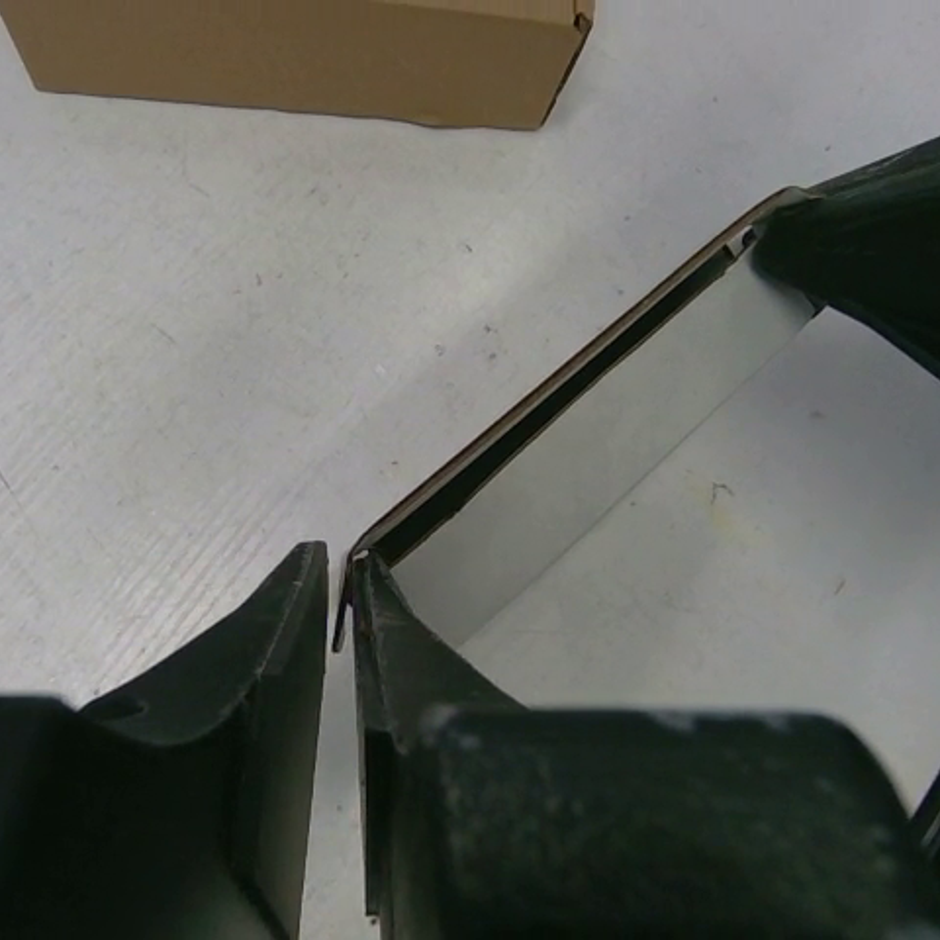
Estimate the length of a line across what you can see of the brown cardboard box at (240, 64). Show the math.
Real size ~ 17.7 cm
Edges: (26, 64), (572, 64)
Size in pixels = 572 - 26 = 546 px
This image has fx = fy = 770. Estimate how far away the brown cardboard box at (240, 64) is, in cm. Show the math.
Depth = focal length * real size / size in pixels = 770 * 17.7 / 546 = 25.0 cm
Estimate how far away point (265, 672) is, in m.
0.09
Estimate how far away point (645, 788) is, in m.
0.03
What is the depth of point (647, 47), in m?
0.28
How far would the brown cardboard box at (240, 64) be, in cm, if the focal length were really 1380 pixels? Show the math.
Depth = focal length * real size / size in pixels = 1380 * 17.7 / 546 = 44.7 cm
